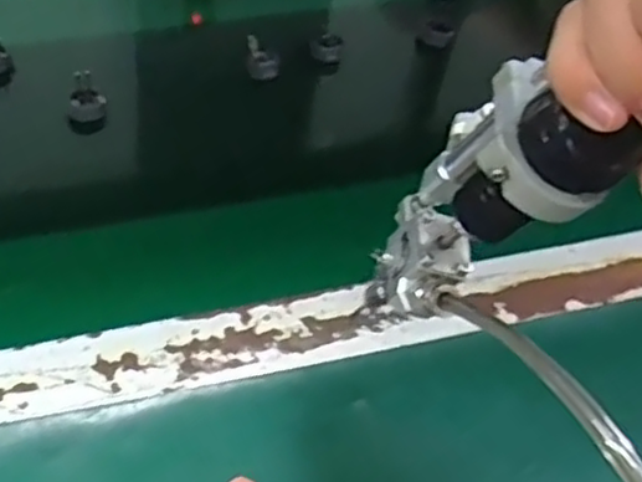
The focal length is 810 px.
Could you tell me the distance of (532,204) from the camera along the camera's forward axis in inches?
9.85

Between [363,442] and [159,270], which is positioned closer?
[363,442]

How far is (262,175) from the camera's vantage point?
0.98 metres

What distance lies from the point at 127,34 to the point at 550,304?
0.52 metres

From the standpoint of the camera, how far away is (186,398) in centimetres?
42.5

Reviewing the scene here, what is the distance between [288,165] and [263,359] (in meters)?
0.55

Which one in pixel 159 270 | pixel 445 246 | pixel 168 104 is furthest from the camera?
pixel 168 104

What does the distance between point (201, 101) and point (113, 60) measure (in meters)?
0.11

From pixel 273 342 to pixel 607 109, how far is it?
0.28 meters

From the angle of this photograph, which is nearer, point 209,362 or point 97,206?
point 209,362

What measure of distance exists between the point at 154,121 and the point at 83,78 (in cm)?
31.6

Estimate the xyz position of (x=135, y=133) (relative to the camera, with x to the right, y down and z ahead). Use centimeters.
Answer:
(-21.0, -12.2, 89.7)

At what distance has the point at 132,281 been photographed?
516 millimetres

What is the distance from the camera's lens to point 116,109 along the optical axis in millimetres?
879

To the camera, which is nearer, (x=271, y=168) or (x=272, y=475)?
(x=272, y=475)

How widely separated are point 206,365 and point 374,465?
103 millimetres

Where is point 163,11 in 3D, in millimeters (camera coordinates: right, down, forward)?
(-160, -232, 801)

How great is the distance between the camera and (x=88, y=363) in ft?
1.42

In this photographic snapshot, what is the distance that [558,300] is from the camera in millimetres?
525

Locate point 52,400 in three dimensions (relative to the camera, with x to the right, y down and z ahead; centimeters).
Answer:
(-14.1, 8.5, 41.3)

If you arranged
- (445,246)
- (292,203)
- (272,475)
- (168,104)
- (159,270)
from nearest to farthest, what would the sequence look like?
(445,246), (272,475), (159,270), (292,203), (168,104)

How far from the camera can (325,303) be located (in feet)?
1.61

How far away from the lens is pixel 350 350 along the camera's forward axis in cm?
47.0
